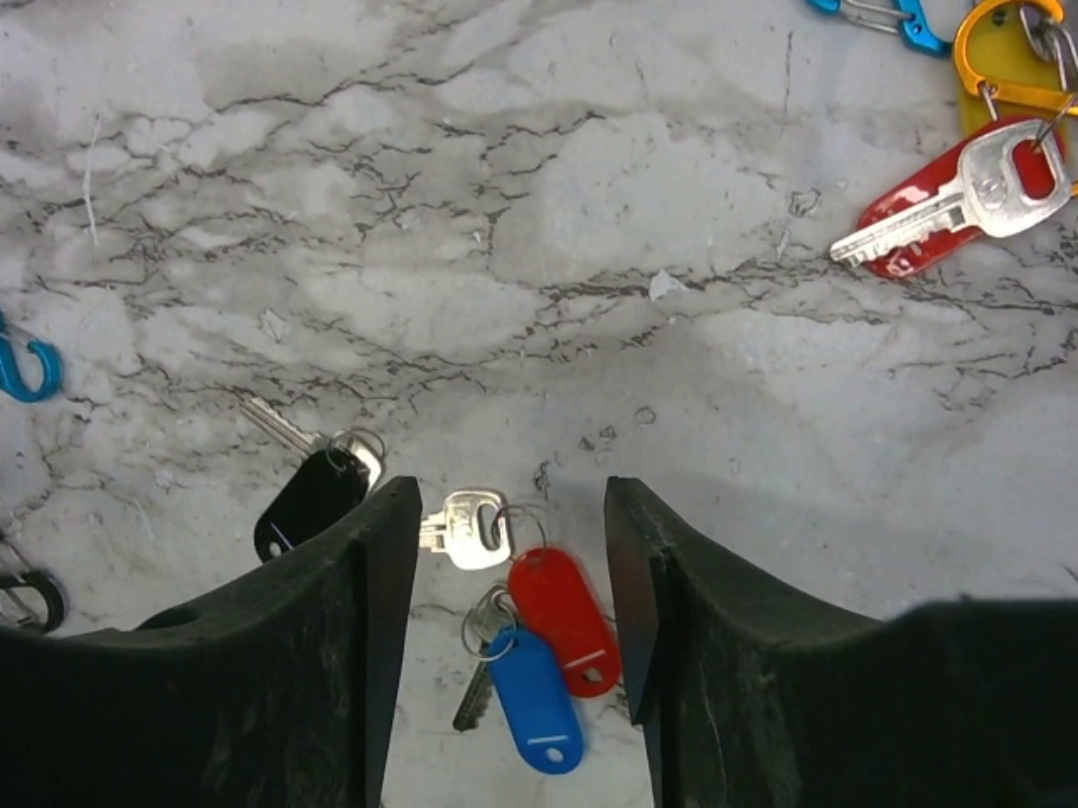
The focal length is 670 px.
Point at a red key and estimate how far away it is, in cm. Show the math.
Pixel: (551, 596)
Endpoints: (528, 550), (602, 692)
Apparent size = √((602 − 528)² + (692 − 550)²) = 160 px
Physical size ≈ 4.8 cm
Depth = focal length × physical size ÷ apparent size = 670 × 4.8 ÷ 160 = 20.1 cm
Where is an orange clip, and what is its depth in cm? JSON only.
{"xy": [1035, 96], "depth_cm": 15.5}
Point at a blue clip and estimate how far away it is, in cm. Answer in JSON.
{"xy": [12, 386], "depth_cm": 22.9}
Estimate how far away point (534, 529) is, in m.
0.201
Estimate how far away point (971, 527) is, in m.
0.176
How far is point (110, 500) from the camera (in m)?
0.231
